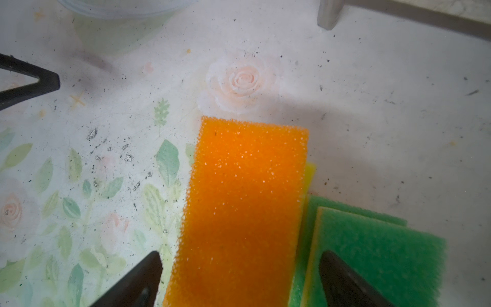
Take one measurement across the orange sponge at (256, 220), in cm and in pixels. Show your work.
Physical size ~ 6.9 cm
Edge pixels: (184, 210), (299, 226)
Apparent size = sqrt((299 - 184)**2 + (226 - 210)**2) = 116 px
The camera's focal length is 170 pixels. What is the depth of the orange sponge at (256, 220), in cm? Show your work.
Distance from the camera = focal length * physical size / apparent size = 170 * 6.9 / 116 = 10.1 cm
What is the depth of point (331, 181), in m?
0.174
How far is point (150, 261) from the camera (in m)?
0.085
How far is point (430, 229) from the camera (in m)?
0.155
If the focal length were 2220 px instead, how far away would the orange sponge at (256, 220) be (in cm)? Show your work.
Distance from the camera = focal length * physical size / apparent size = 2220 * 6.9 / 116 = 132.1 cm
